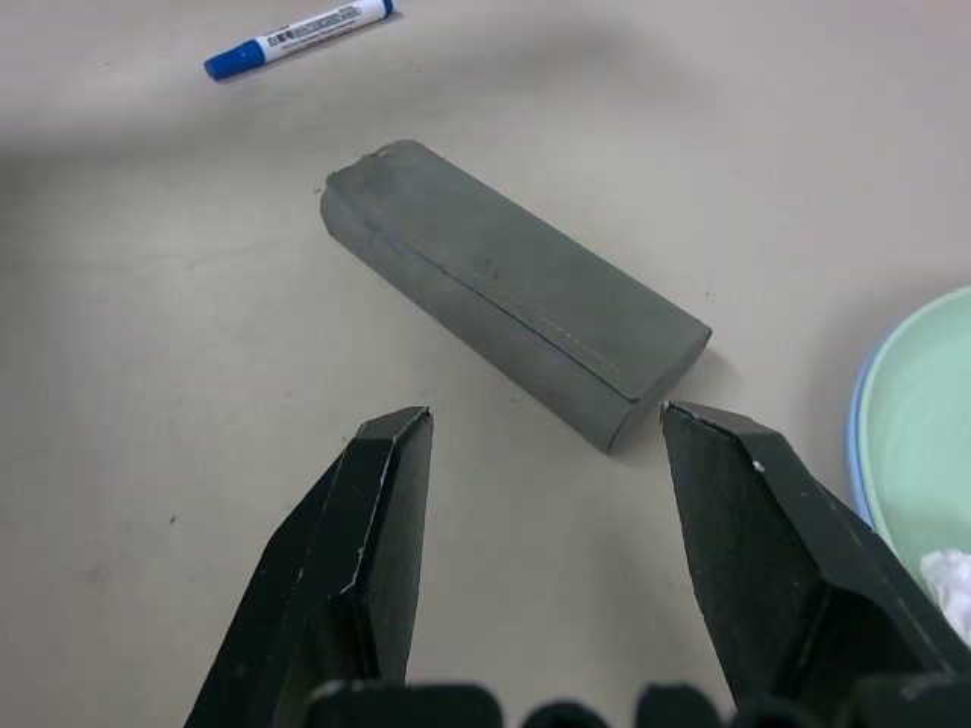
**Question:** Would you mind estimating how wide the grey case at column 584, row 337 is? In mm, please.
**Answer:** 50 millimeters

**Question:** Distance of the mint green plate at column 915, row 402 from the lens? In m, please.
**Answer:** 0.191 meters

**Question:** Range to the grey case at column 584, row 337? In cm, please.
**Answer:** 18.1 centimeters

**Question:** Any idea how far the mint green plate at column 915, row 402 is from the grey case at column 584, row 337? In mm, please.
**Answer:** 111 millimeters

